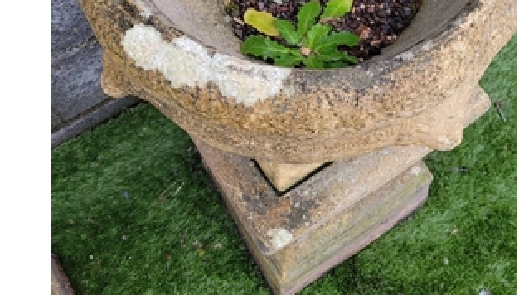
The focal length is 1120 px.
Question: How far away from the viewer does the stone pedestal base seen at <317, 209> sit in meters? No need to be exact. Number only.
Answer: 1.5

Question: How much distance separates the camera from the plant seedling seen at <302, 35> in meters? No need to be exact. Number only.
Answer: 1.3

